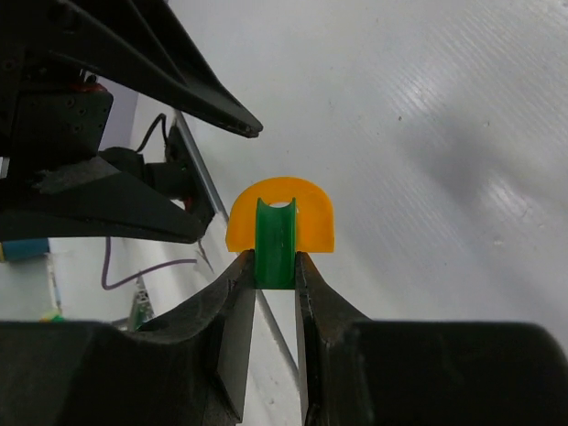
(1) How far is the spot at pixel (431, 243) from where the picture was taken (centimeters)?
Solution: 25.4 centimeters.
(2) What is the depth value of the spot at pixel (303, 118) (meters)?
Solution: 0.353 meters.
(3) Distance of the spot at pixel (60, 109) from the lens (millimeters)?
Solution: 163 millimeters.
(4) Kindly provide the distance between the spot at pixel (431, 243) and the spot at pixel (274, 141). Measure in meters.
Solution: 0.210 meters.
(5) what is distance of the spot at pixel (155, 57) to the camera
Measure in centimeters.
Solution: 14.2 centimeters.
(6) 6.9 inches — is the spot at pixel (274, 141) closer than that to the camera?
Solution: No.
